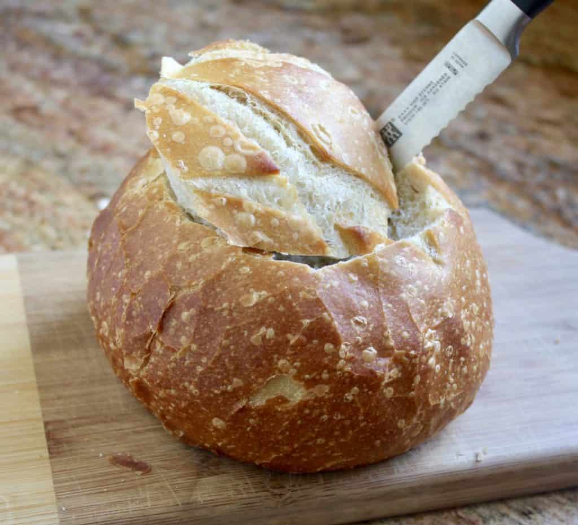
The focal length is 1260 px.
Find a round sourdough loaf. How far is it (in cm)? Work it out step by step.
Position in the image: (284, 272)
Edge pixels: (154, 84), (408, 449)
Apparent size = √((408 − 154)² + (449 − 84)²) = 445 px
Physical size ≈ 18.5 cm
Depth = focal length × physical size / apparent size = 1260 × 18.5 / 445 = 52.4 cm
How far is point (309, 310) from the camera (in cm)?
50.6
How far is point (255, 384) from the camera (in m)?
0.51
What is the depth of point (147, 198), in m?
0.55
